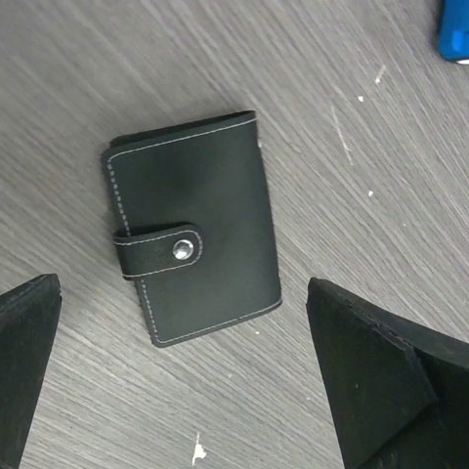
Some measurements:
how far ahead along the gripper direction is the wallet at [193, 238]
About 4.5 cm along the axis.

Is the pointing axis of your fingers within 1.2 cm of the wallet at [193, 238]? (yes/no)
No

